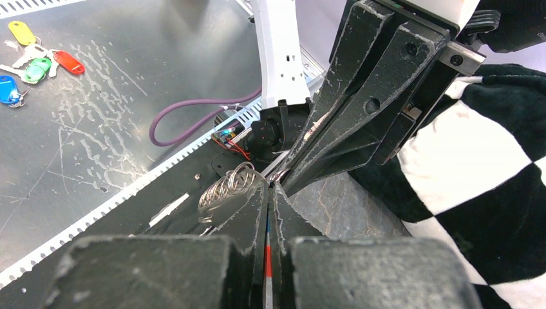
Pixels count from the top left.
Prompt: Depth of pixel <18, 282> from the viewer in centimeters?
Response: 31.5 cm.

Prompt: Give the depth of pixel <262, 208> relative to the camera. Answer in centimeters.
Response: 10.3 cm.

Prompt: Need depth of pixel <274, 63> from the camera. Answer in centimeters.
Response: 39.2 cm.

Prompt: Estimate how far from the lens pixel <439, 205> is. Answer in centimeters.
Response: 46.4 cm.

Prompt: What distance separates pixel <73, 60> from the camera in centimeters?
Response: 44.5 cm.

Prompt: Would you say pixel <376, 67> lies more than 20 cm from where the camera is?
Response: No.

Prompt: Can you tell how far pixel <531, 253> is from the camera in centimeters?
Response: 42.1 cm.

